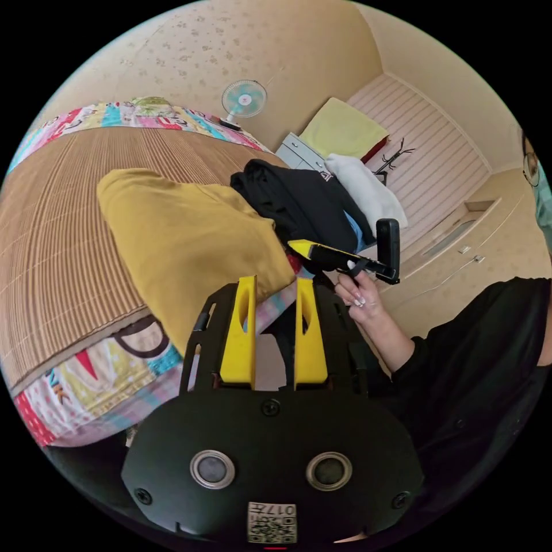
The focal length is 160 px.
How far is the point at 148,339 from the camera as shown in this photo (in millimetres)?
173

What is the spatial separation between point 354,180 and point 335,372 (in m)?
0.683

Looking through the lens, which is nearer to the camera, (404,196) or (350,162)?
(350,162)

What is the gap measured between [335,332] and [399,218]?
718 millimetres

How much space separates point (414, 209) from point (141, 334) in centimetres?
307.4

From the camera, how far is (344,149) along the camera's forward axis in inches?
68.26

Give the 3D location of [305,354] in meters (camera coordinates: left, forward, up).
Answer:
(-0.012, 0.071, -0.034)

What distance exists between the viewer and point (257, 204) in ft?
1.366

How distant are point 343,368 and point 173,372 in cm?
25.2

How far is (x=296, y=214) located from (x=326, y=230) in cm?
9.5

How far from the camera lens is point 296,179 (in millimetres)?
439

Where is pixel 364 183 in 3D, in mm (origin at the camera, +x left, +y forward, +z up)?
(-326, 507, 379)

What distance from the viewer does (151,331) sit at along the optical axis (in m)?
0.182

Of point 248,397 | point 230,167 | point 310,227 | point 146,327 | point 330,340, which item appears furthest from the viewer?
point 230,167

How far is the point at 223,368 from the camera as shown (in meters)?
0.064

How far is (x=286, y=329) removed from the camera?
0.424 metres

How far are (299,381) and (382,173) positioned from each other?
2656 millimetres

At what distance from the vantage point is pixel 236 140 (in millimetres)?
929

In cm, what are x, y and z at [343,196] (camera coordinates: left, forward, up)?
(-24.6, 54.7, 32.5)

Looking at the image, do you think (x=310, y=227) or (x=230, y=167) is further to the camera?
(x=230, y=167)

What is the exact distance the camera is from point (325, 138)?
1.773 meters

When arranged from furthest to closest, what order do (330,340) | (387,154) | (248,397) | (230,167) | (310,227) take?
(387,154)
(230,167)
(310,227)
(330,340)
(248,397)

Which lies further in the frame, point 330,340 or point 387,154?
point 387,154
